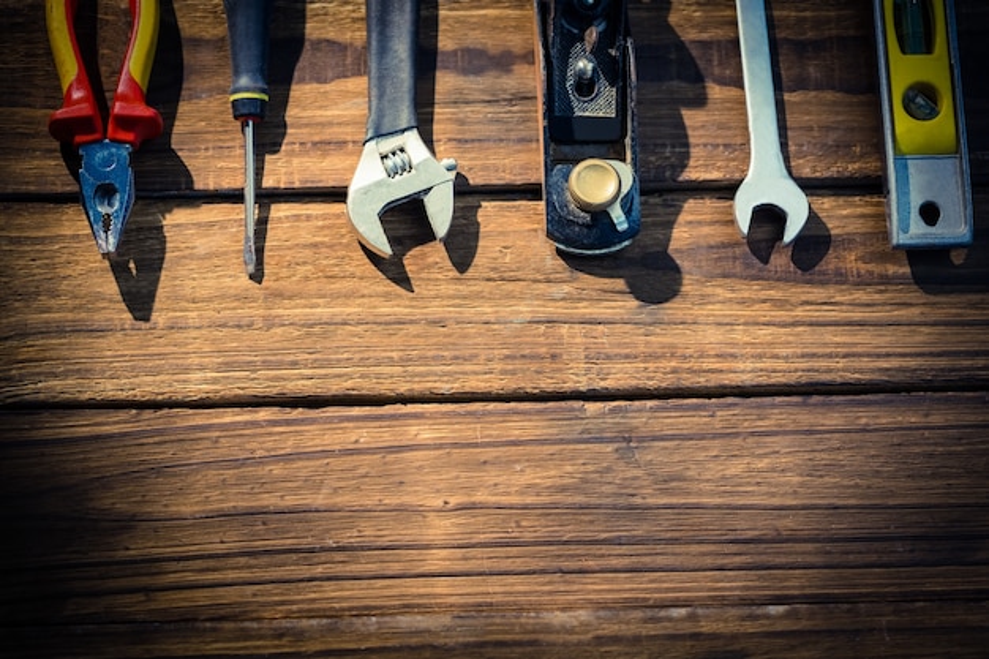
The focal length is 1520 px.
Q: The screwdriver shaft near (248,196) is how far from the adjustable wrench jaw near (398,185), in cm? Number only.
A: 7.8
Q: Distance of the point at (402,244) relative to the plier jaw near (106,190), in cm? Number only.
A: 15.3
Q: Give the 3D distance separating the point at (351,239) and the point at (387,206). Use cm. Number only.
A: 3.0
